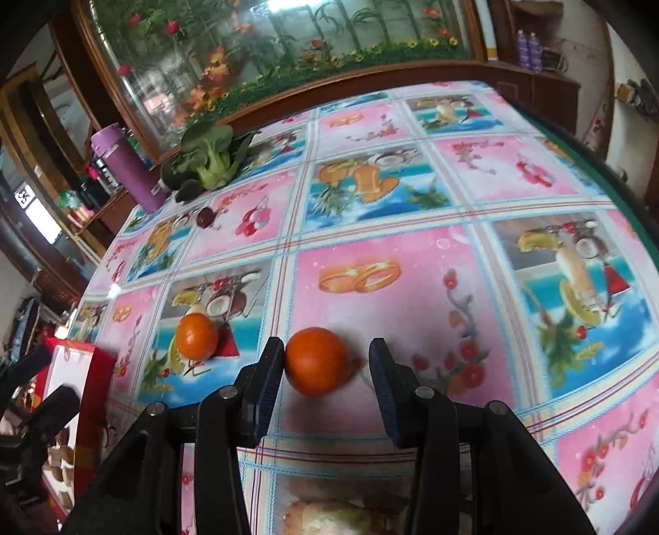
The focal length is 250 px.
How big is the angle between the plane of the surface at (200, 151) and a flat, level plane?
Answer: about 61°
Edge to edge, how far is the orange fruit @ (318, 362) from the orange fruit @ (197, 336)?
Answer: about 6.6 cm
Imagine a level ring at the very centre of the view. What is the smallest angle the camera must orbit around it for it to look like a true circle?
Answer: about 43°
